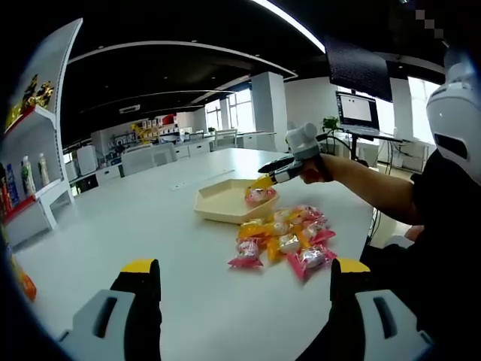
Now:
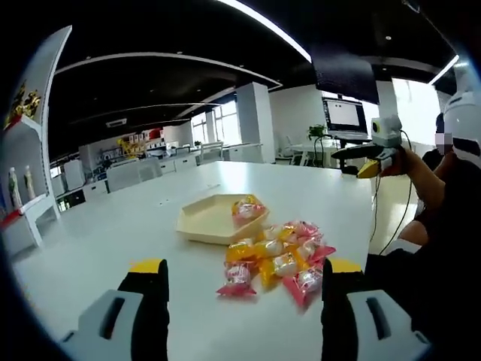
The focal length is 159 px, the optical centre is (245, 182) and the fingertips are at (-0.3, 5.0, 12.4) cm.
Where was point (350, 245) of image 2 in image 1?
[350, 232]
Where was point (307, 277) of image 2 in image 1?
[308, 254]
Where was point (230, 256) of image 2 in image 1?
[242, 233]
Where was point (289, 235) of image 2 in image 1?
[295, 218]
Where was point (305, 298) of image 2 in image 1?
[305, 272]
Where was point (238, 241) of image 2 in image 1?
[250, 220]
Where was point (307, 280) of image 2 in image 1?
[306, 256]
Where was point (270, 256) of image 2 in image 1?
[277, 235]
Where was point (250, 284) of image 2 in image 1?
[258, 257]
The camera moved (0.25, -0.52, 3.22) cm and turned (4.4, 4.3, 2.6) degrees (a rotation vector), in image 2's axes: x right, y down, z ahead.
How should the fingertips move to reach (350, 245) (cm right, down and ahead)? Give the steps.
Same point in image 1: (350, 232)
Lens distortion: large, but it mostly cancels out here
Without the rotation = (350, 232) rotated by (-4.4, -4.3, -2.6) degrees = (338, 239)
Parallax in x = 338 - 350 = -12 px
Pixels from centre = 338 - 245 = 93 px
Depth = (focal length · move right - pixels from centre · move ahead) / parallax = (159 · 0.25 - 93 · 3.22) / (-12) = (39.75 - 299.46) / (-12) = -259.71 / (-12) = 21.6 cm
Right of the camera ≈ 18.5 cm
Down from the camera ≈ 11.1 cm
From the fingertips = (right, down, depth) - fingertips = (18.5, 11.1, 21.6) - (-0.3, 5.0, 12.4) = (18.8, 6.1, 9.2) cm
Is that point where the fingertips would close? no
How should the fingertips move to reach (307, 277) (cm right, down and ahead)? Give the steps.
Same point in image 1: (308, 254)
Lens distortion: too large to triangulate
Depth by eye ≈ 16.0 cm
Right of the camera ≈ 7.8 cm
Down from the camera ≈ 11.8 cm
From the fingertips = (right, down, depth) - fingertips = (7.8, 11.8, 16.0) - (-0.3, 5.0, 12.4) = (8.1, 6.8, 3.6) cm
Is that point where the fingertips would close? no
